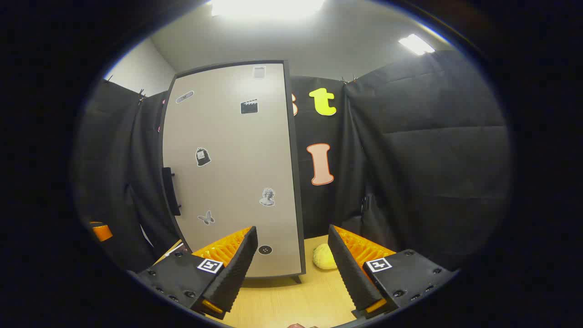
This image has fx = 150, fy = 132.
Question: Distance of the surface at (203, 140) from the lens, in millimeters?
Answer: 322 mm

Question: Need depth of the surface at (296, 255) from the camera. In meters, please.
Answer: 0.392 m

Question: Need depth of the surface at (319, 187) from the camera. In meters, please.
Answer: 1.065 m

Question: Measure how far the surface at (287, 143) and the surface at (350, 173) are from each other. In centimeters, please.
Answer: 70.6 cm

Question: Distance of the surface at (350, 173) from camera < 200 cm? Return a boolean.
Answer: true

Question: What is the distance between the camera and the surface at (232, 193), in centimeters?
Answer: 34.5 cm

